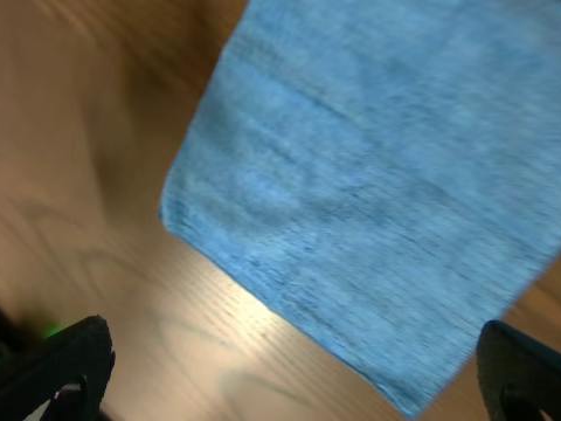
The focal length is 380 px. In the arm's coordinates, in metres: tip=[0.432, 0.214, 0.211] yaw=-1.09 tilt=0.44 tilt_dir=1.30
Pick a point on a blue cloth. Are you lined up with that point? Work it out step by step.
Blue cloth: pixel (422, 132)
Spot straight below the gripper: (381, 218)
Gap right in the picture ≈ 0.028 m
Gap up in the picture ≈ 0.067 m
Picture right, in the arm's axes = (cos(yaw), sin(yaw)) = (cos(-1.09), sin(-1.09)) = (0.462, -0.887)
Picture up, in the arm's axes = (-sin(yaw), cos(yaw)) = (0.887, 0.462)
Move = gap right * picture right + gap up * picture up = 0.028 * (0.462, -0.887) + 0.067 * (0.887, 0.462) = (0.072, 0.006) m
New position = tip + move = (0.432, 0.214) + (0.072, 0.006) = (0.504, 0.220) m
Distance to move = sqrt(0.072^2 + 0.006^2) = 0.072 m
Lined up (within 0.02 m)? 0.072 >= 0.02, so no
